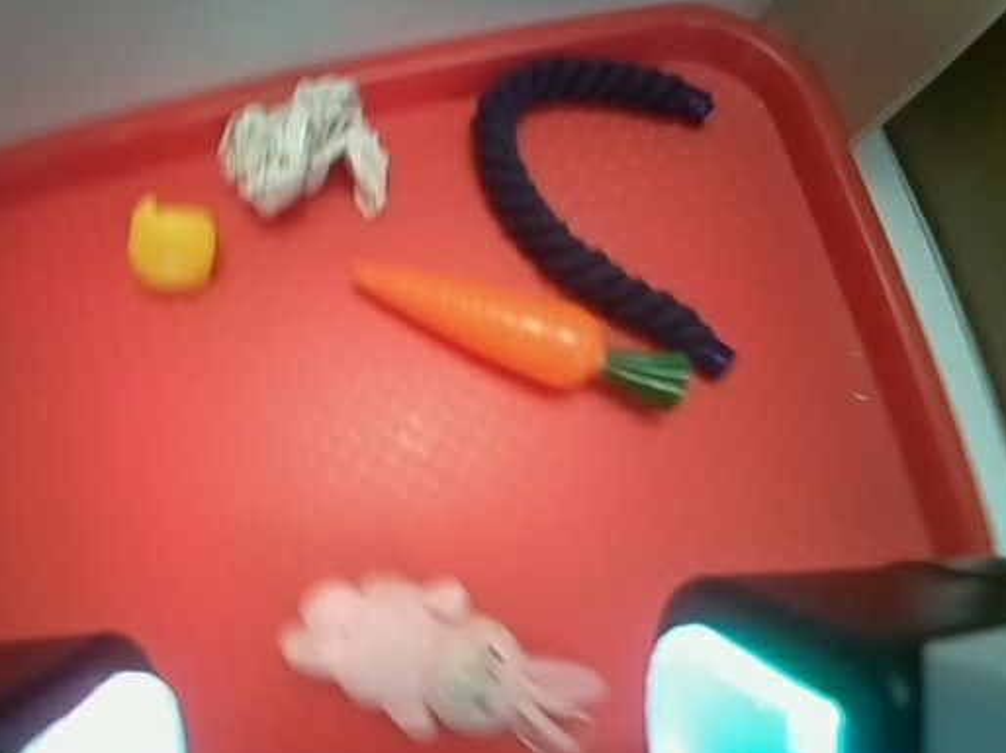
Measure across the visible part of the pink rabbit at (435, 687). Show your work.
Real size ≈ 4.6 cm
Opposite edges: (408, 734), (480, 612)
Size in the image = sqrt((480 - 408)^2 + (734 - 612)^2) = 142 px
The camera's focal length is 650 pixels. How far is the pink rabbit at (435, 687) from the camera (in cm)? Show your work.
Distance from the camera = focal length * real size / size in the image = 650 * 4.6 / 142 = 21.1 cm
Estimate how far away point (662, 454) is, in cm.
24.5
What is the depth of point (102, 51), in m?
0.226
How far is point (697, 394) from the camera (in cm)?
25.0
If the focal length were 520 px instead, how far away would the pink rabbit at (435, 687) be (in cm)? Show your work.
Distance from the camera = focal length * real size / size in the image = 520 * 4.6 / 142 = 16.8 cm
